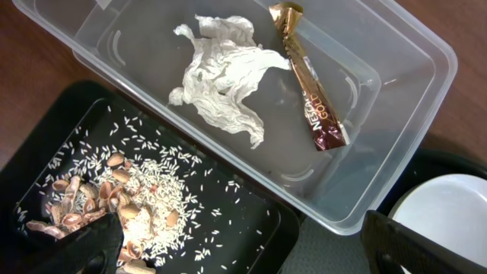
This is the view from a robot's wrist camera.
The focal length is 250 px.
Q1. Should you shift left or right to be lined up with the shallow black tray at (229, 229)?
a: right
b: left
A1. b

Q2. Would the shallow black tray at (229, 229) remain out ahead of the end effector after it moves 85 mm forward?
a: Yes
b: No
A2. a

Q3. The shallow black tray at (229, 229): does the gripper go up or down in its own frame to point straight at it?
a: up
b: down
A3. b

